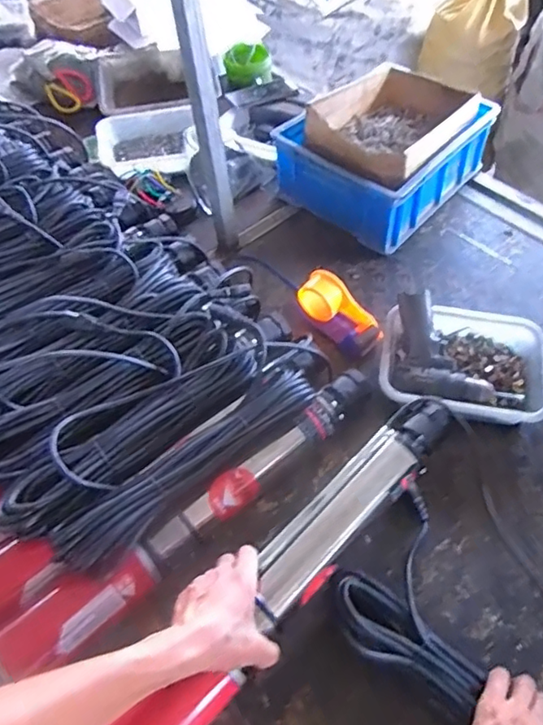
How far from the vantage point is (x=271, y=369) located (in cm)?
81.0

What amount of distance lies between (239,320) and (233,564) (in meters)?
0.33

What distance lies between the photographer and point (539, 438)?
802 mm

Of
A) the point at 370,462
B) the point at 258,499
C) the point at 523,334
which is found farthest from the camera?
the point at 523,334

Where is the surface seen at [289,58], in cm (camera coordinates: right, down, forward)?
(9.1, -137.6, 236.1)

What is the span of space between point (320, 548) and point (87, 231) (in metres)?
0.64

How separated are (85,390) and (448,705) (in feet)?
1.88

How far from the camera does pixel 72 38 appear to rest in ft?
4.74

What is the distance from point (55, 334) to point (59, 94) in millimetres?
868

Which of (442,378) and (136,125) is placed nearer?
(442,378)

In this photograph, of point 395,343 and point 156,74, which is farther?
point 156,74

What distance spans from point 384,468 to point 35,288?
0.59 m

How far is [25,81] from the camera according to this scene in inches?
56.69

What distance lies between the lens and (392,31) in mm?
2165

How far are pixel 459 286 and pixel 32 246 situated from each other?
0.75m

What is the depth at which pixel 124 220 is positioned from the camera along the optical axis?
109.1 centimetres

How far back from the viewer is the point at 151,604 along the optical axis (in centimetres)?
71.1

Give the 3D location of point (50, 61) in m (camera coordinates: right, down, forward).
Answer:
(-0.552, -0.774, 1.419)

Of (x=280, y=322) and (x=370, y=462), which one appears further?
(x=280, y=322)

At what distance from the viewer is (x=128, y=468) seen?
28.48 inches

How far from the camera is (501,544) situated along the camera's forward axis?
720 mm

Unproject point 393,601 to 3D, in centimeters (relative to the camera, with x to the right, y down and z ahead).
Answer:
(14.9, 27.8, 66.0)

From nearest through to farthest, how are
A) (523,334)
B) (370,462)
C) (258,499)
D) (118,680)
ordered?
(118,680), (370,462), (258,499), (523,334)
